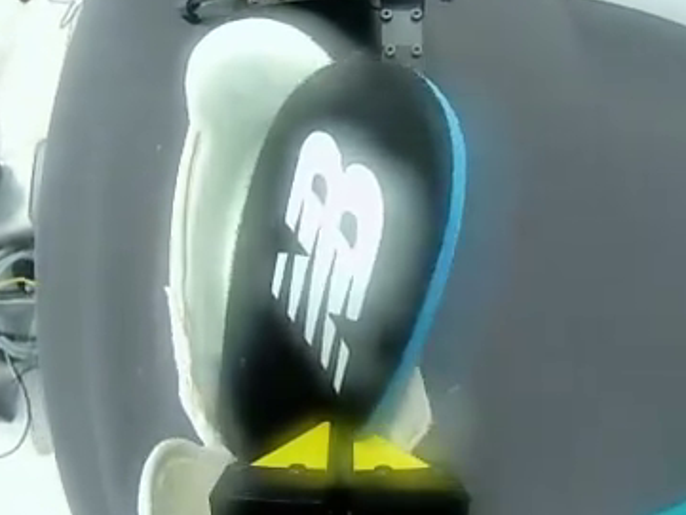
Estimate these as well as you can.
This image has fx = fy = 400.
From the surface at [396, 4] to the surface at [33, 232] it is 97.4 cm.
The 3D distance between the surface at [481, 116] and the surface at [464, 333] comes to 12.2 cm.
The surface at [464, 333] appears at a camera distance of 20.0 cm.
The distance from the camera to the surface at [396, 25] is 16.6 cm.
